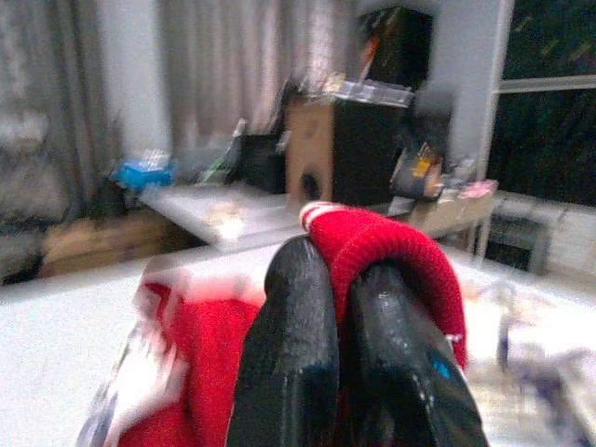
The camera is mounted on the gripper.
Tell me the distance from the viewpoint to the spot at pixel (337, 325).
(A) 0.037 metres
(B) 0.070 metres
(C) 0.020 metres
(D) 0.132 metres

(B) 0.070 metres

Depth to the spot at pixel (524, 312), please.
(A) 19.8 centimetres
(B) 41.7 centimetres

(B) 41.7 centimetres

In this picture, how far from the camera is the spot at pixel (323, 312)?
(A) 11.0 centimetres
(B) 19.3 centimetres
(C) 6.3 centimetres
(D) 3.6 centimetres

(C) 6.3 centimetres

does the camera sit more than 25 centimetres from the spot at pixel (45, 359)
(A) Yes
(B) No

(A) Yes

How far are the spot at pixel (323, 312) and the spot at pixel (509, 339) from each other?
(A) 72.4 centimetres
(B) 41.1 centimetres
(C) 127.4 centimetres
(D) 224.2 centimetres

(B) 41.1 centimetres

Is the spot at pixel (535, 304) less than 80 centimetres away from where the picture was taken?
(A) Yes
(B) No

(A) Yes

